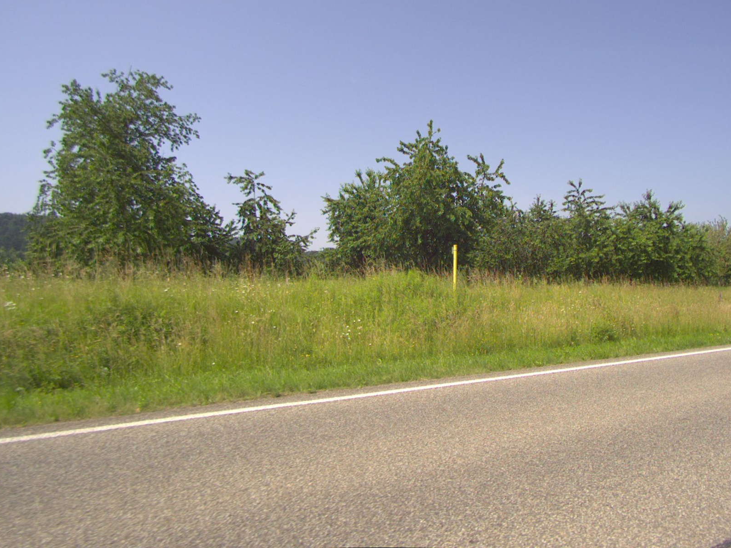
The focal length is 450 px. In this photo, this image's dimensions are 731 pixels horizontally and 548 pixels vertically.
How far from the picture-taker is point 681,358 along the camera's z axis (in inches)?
329

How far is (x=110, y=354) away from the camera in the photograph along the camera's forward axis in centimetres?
722

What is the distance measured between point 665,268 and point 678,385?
32.0 m

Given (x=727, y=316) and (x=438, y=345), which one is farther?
(x=727, y=316)

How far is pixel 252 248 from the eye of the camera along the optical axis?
26.0 metres

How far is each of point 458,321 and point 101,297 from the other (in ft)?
24.0

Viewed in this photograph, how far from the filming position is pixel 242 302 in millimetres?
9618

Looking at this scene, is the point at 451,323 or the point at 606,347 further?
the point at 451,323

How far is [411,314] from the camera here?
10.4m

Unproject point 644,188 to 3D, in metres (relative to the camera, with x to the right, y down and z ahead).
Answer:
(20.39, -6.00, 32.03)

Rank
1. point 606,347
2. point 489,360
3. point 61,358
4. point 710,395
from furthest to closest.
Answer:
point 606,347 > point 489,360 > point 61,358 > point 710,395

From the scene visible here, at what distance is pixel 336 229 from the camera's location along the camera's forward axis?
2991 centimetres

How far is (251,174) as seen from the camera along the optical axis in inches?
1038

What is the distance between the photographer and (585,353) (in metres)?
8.67

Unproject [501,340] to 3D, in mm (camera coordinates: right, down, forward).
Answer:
(3159, 1479, 10286)

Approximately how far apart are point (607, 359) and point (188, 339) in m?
7.63

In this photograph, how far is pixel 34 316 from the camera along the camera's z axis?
7.71 meters

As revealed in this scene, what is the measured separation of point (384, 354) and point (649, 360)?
16.2 ft

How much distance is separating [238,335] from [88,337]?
228cm

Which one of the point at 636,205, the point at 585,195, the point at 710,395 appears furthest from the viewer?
the point at 636,205

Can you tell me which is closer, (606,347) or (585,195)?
(606,347)

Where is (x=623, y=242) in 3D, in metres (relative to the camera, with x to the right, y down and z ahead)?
(17.96, -2.13, 30.52)

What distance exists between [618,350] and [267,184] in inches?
865
